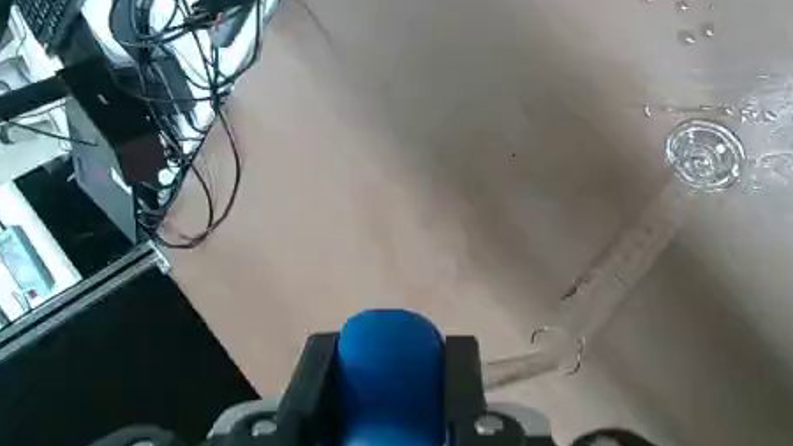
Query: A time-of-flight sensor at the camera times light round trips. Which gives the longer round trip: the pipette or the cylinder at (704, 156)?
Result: the cylinder
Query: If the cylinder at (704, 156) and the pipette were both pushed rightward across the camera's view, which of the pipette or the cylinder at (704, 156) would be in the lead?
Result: the cylinder
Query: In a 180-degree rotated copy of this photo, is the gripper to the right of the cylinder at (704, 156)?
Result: yes
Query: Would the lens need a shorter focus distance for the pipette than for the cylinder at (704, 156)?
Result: yes
